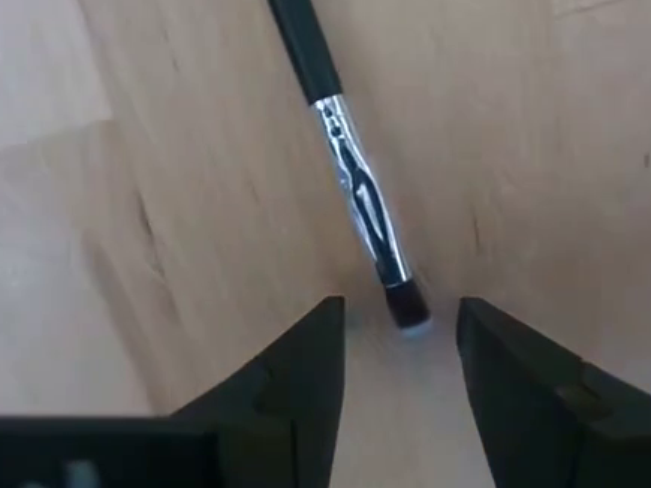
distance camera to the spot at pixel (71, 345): 12.3 cm.
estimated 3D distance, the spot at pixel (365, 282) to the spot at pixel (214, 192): 3.9 cm.
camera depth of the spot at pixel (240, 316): 11.6 cm.
